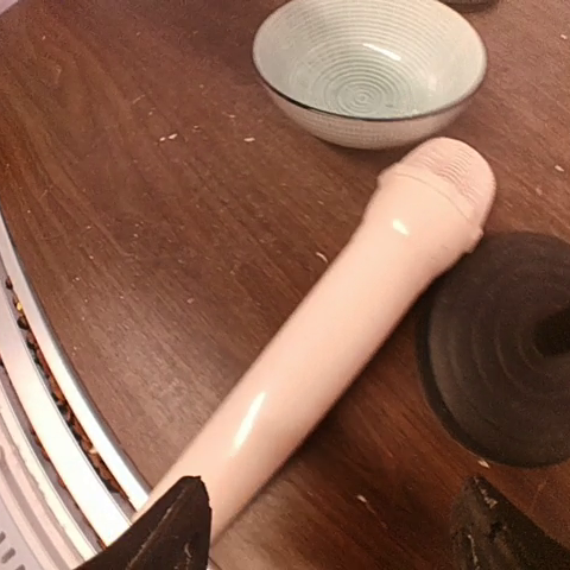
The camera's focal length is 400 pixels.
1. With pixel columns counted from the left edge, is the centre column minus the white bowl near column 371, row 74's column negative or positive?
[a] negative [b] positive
a
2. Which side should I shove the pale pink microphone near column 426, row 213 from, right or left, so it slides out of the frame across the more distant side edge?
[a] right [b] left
a
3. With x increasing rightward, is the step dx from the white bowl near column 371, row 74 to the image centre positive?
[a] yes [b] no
b
